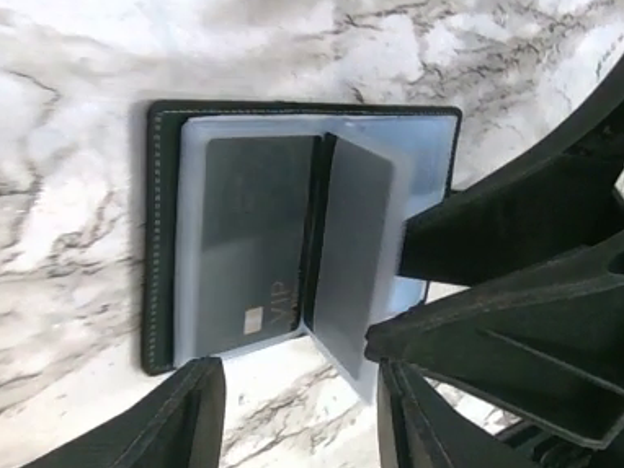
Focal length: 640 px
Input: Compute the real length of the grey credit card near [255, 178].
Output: 83 mm.
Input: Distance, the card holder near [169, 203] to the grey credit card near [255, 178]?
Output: 33 mm.
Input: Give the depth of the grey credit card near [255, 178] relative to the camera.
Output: 234 mm.
